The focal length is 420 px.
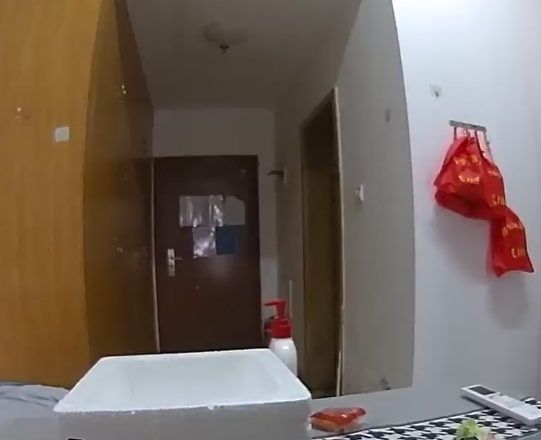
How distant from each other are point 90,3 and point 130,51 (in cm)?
93.3

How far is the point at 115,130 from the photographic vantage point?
6.974 ft

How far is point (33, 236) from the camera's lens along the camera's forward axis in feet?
4.684

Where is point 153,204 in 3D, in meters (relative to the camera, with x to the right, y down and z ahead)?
(-1.144, -0.179, 4.026)

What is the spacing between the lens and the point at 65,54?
1.521 metres

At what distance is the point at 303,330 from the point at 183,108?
256.0 cm

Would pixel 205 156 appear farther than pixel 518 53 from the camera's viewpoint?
Yes

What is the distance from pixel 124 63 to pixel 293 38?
118.9cm

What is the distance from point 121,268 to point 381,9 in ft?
6.366

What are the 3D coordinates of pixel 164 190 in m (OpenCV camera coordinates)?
(-1.041, -0.317, 4.064)

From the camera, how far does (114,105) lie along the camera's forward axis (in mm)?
2079

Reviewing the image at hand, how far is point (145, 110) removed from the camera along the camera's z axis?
3377 millimetres

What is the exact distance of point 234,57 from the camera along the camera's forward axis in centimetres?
311.5

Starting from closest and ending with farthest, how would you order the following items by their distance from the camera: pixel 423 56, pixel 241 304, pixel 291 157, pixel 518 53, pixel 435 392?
pixel 435 392 → pixel 423 56 → pixel 518 53 → pixel 291 157 → pixel 241 304

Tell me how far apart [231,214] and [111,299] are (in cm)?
227.8

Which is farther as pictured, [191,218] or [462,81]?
[191,218]

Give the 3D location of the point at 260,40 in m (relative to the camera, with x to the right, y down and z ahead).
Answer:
(-0.070, -1.324, 2.845)

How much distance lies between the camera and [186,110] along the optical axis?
4.208m

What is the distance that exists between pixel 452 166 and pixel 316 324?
1814 millimetres

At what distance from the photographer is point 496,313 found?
1.623 meters

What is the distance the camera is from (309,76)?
3033mm

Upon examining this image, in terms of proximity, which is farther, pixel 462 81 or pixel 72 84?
pixel 462 81

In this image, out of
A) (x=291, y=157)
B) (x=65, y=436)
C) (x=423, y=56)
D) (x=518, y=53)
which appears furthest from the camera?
(x=291, y=157)
